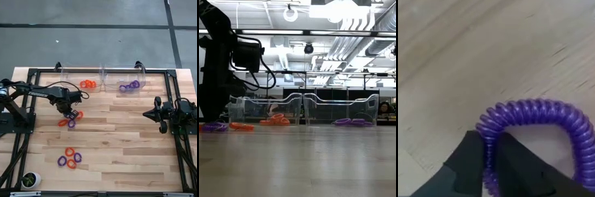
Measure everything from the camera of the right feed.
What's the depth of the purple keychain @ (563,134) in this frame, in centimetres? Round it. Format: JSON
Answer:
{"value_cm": 10}
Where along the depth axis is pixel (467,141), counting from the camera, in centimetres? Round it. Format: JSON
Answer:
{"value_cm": 9}
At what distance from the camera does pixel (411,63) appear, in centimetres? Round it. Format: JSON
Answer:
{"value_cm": 8}
